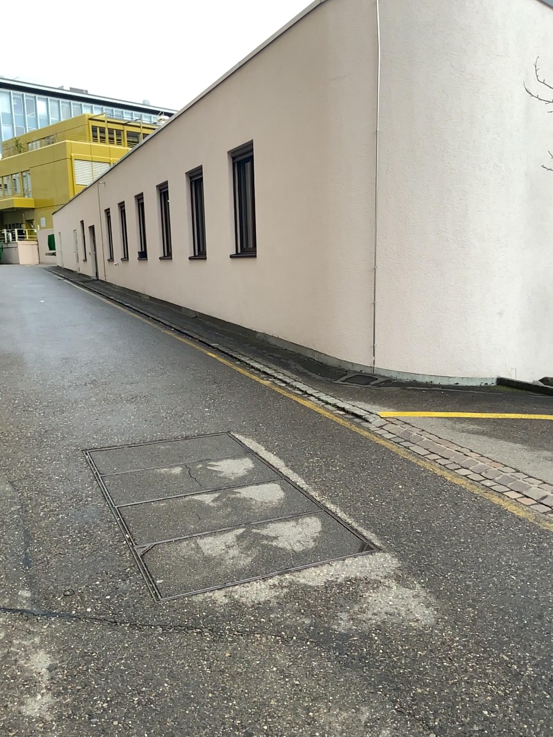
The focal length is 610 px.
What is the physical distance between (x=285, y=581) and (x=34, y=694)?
117 centimetres

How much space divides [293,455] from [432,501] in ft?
3.96

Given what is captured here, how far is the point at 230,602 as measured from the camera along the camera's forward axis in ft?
8.93

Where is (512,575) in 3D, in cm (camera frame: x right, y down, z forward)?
(114, 103, 294)

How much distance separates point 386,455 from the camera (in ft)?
15.4

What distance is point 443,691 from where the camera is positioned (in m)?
2.19

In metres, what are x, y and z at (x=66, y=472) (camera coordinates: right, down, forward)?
(-1.44, 0.77, 4.22)

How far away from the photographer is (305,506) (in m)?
3.75

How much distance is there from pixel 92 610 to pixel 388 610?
1.28 meters

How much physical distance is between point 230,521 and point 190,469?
2.89ft

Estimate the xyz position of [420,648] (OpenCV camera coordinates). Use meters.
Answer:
(0.57, 1.13, 2.42)

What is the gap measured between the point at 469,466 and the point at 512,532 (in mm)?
1067

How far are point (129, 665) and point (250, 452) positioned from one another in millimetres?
2489

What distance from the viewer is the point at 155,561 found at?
306cm

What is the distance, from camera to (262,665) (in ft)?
7.55

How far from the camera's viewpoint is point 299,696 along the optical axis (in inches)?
84.7

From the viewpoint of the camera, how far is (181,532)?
133 inches

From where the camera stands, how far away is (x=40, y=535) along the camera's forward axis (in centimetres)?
330
